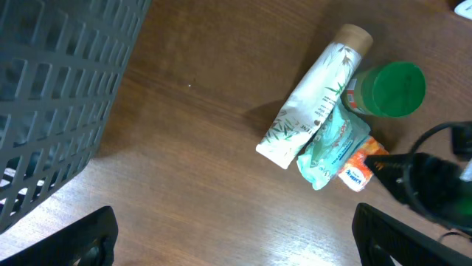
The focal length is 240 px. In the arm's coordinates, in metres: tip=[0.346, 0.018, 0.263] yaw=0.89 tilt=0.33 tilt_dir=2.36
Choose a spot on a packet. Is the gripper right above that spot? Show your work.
Packet: at (341, 135)
Spot straight below the gripper: (229, 133)
Offset right in the picture ≈ 0.152 m
Offset up in the picture ≈ 0.003 m
Picture right, in the arm's axes = (cos(yaw), sin(yaw)) = (cos(0.89), sin(0.89)) = (0.629, 0.777)
Picture up, in the arm's axes = (-sin(yaw), cos(yaw)) = (-0.777, 0.629)
Move = offset right · picture right + offset up · picture up = 0.152 · (0.629, 0.777) + 0.003 · (-0.777, 0.629) = (0.093, 0.120) m
Goal = tip + move = (0.346, 0.018) + (0.093, 0.120) = (0.439, 0.138) m
Length of the move = √(0.093² + 0.120²) = 0.152 m
Lined up (within 0.02 m)? 0.152 ≥ 0.02, so no
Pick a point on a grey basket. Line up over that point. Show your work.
Grey basket: at (68, 38)
Spot straight below the gripper: (229, 133)
Offset right in the picture ≈ -0.121 m
Offset up in the picture ≈ 0.092 m
Picture right, in the arm's axes = (cos(yaw), sin(yaw)) = (cos(0.89), sin(0.89)) = (0.629, 0.777)
Picture up, in the arm's axes = (-sin(yaw), cos(yaw)) = (-0.777, 0.629)
Move = offset right · picture right + offset up · picture up = -0.121 · (0.629, 0.777) + 0.092 · (-0.777, 0.629) = (-0.148, -0.036) m
Goal = tip + move = (0.346, 0.018) + (-0.148, -0.036) = (0.198, -0.018) m
Length of the move = √((-0.148)² + (-0.036)²) = 0.152 m
Lined up before the move (within 0.02 m)? 0.152 ≥ 0.02, so no
